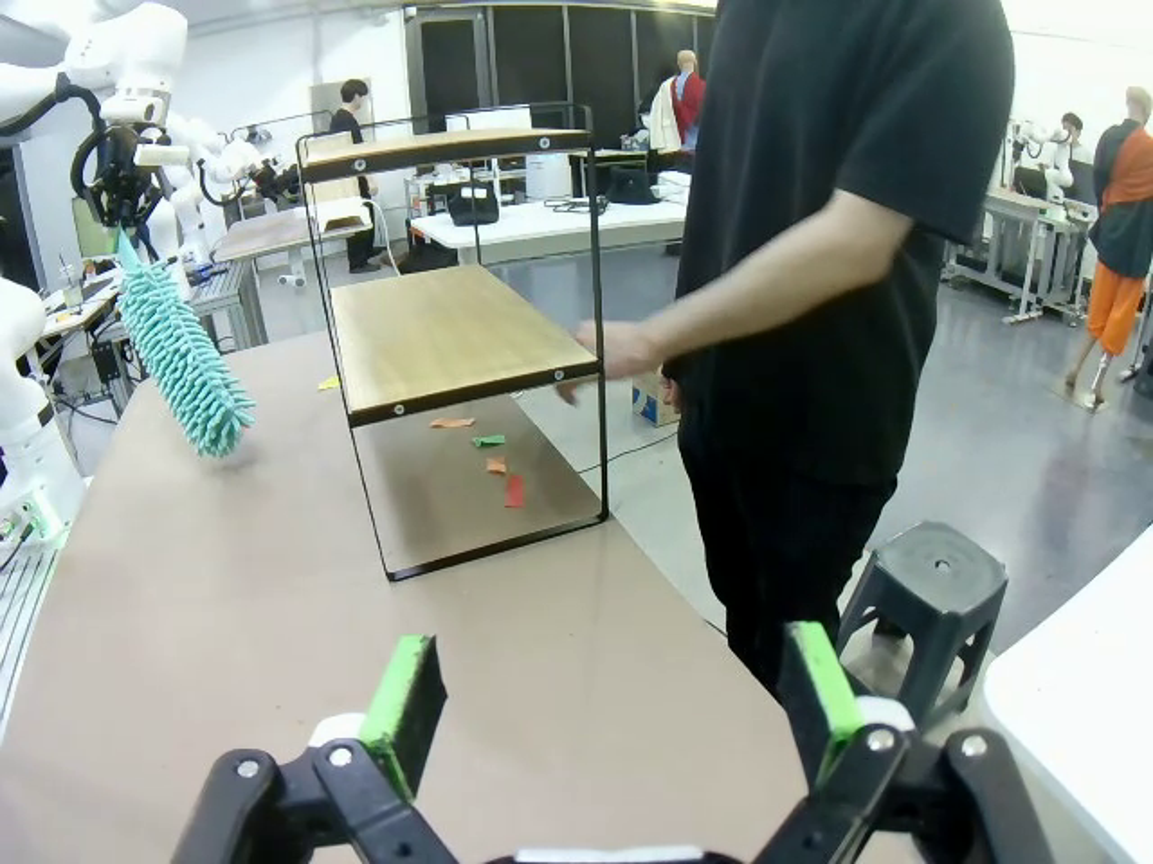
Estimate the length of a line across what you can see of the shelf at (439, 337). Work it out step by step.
Actual span ≈ 20.4 cm
Opposite edges: (336, 359), (544, 315)
Span in pixels = sqrt((544 - 336)^2 + (359 - 315)^2) = 213 px
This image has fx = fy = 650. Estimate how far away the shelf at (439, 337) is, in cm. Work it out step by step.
Distance = focal length * actual span / span in pixels = 650 * 20.4 / 213 = 62.3 cm
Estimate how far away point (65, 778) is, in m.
0.335
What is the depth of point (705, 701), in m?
0.417
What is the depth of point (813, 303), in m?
0.520
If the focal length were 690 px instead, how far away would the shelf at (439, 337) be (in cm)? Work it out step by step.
Distance = focal length * actual span / span in pixels = 690 * 20.4 / 213 = 66.1 cm
